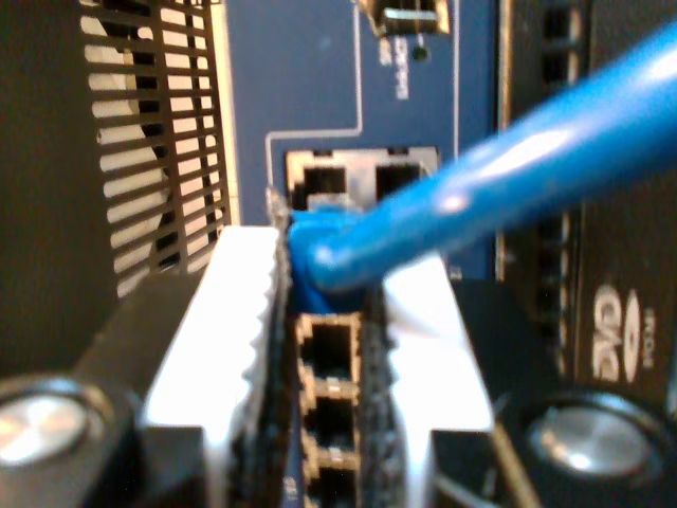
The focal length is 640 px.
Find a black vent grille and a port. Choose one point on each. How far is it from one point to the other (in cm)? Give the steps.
Black vent grille: at (149, 50), depth ≈ 40.4 cm
Port: at (396, 18), depth ≈ 10.3 cm
Offset across the image ≈ 15.7 cm
Depth offset = 40.4 - 10.3 = 30.1 cm
Straight-line distance = sqrt(offset across the image^2 + depth offset^2) = sqrt(15.7^2 + 30.1^2) = 33.9 cm
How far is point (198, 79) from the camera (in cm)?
48.0
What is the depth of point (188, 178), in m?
0.460
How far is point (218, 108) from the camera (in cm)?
52.0
